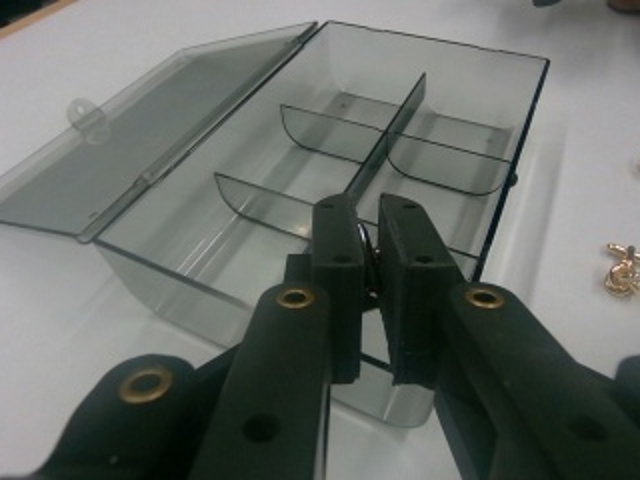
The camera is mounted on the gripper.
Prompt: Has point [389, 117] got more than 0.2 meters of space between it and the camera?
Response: Yes.

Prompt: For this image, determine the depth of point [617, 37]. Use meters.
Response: 0.307

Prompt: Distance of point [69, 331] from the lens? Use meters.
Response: 0.179

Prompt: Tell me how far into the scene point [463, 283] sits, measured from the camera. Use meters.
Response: 0.080

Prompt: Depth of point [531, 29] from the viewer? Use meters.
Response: 0.321

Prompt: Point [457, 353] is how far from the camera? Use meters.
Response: 0.072

